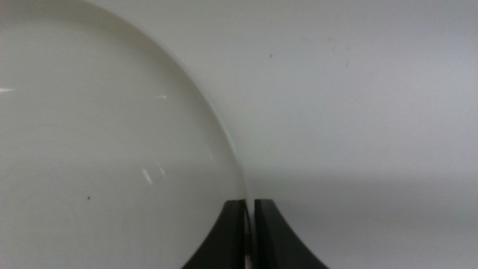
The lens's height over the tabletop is 15 cm.
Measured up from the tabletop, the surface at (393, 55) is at 0 cm.
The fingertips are 3 cm off the tabletop.
